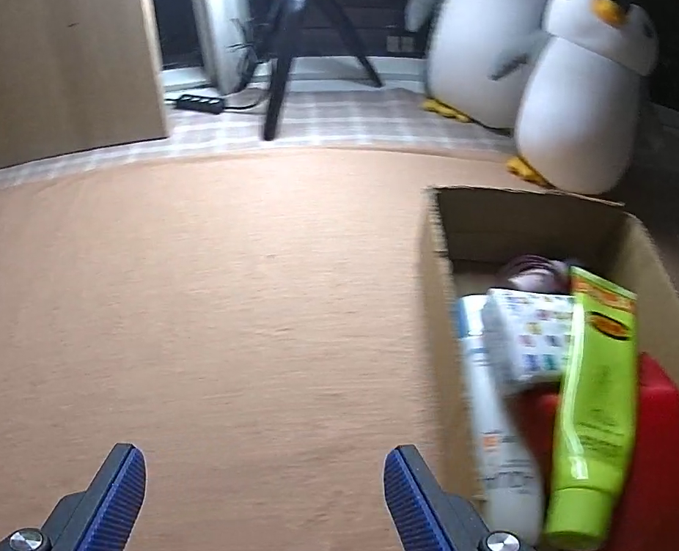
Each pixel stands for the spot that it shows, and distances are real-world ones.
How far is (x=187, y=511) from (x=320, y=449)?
0.264ft

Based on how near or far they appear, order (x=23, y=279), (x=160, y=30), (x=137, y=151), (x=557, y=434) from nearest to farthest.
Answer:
(x=557, y=434), (x=23, y=279), (x=137, y=151), (x=160, y=30)

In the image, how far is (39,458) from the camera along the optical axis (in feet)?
0.708

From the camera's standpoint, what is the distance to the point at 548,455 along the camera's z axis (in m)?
0.190

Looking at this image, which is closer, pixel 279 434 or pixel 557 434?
pixel 557 434

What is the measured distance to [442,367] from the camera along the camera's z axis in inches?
9.56

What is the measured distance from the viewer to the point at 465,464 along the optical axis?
0.182 metres

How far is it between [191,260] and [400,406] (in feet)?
0.616

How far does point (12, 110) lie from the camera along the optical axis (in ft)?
1.335

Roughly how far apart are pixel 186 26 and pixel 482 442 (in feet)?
1.863

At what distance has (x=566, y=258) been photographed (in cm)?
32.9

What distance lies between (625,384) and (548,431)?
4.9 centimetres

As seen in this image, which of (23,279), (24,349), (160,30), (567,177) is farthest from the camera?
(160,30)

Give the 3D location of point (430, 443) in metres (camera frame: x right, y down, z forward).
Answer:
(0.053, 0.092, 0.240)

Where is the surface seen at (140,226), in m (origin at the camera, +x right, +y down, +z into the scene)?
(-0.166, -0.045, 0.357)

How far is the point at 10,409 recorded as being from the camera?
235 mm

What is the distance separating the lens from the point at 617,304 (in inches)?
8.97

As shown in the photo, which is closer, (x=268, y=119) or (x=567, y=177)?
(x=567, y=177)

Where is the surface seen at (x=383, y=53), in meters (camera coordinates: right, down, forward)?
(0.069, -0.303, 0.566)

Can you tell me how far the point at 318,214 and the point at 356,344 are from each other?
0.128 m

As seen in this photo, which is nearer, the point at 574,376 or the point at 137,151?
the point at 574,376

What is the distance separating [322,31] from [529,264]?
411mm

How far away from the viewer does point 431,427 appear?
0.246 metres
